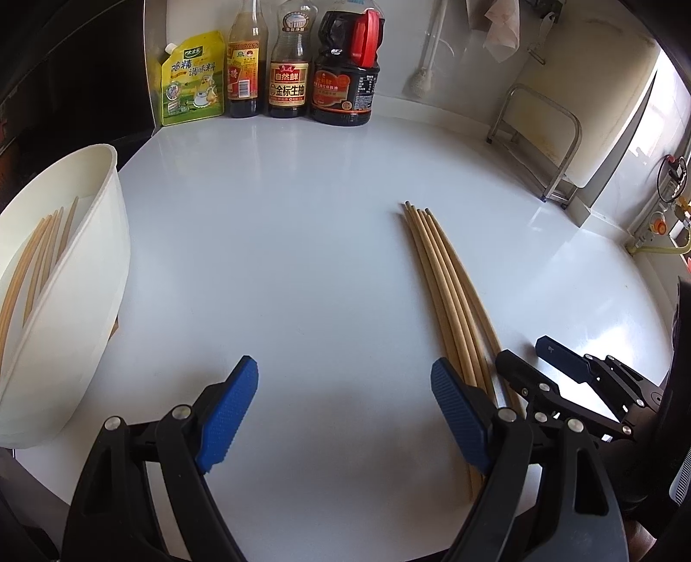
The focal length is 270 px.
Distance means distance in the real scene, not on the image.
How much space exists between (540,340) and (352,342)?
152 millimetres

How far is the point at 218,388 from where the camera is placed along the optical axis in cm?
8.8

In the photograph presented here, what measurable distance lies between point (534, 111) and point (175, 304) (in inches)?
23.33

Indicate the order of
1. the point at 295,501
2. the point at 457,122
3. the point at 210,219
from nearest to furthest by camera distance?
the point at 295,501 < the point at 210,219 < the point at 457,122

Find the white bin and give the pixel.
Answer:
(77, 277)

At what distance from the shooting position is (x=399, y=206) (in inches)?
9.68

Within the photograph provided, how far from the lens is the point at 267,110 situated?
0.37 meters

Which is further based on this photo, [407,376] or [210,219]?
[210,219]

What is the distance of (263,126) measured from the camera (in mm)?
331

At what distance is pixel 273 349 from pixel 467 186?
0.30 m

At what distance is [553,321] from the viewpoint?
0.19 meters

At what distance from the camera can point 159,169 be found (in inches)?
9.73

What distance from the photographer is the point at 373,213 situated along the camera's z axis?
0.23m

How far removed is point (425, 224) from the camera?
0.739ft

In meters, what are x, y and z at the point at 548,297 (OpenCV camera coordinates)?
(0.207, 0.008, 0.211)

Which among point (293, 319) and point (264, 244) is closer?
point (293, 319)

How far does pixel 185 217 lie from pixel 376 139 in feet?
0.92

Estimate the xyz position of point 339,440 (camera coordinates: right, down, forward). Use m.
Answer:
(-0.003, 0.080, 0.125)
